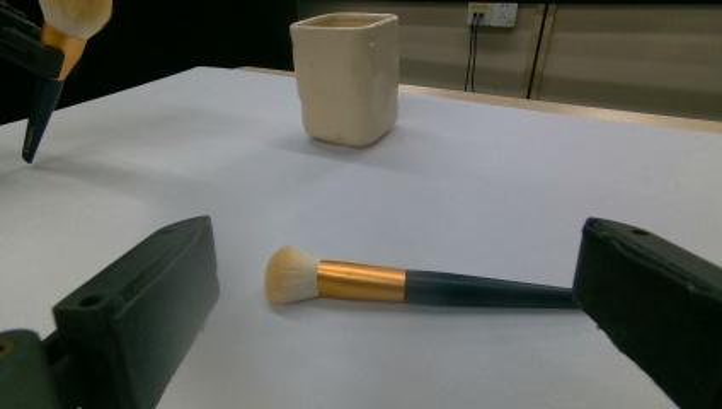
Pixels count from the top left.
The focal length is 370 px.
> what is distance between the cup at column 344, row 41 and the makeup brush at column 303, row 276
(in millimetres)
201
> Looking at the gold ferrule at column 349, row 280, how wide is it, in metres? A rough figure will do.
0.02
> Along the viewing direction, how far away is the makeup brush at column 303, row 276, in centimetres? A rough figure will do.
19
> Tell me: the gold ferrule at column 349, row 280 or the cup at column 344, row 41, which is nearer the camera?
gold ferrule
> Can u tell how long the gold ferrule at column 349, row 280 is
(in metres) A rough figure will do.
0.05
